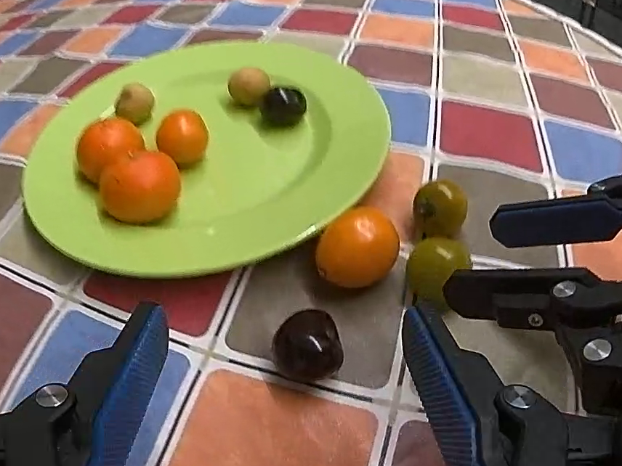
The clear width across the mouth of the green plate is 19.7 centimeters.
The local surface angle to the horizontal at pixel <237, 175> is 1 deg.
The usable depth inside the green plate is 1.6 centimeters.
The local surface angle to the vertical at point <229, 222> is 68 deg.
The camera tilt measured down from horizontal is 49 deg.
